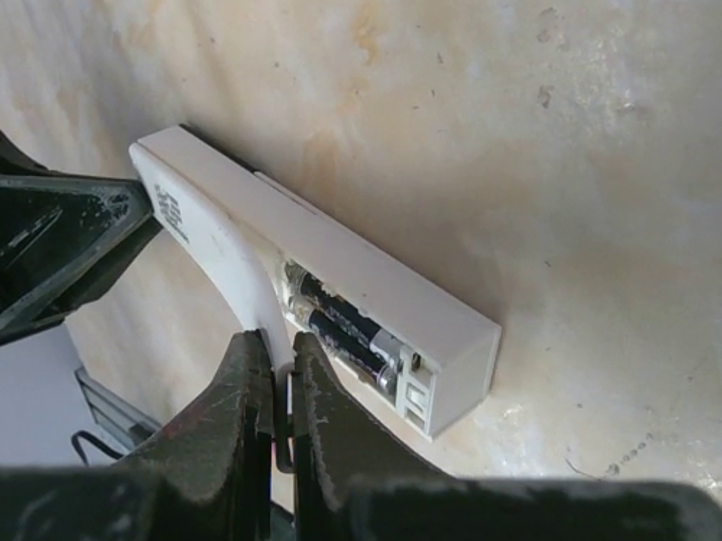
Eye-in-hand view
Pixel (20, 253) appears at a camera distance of 0.231 m.
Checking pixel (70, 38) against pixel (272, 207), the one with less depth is pixel (272, 207).
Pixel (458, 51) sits 0.134 m from the camera.
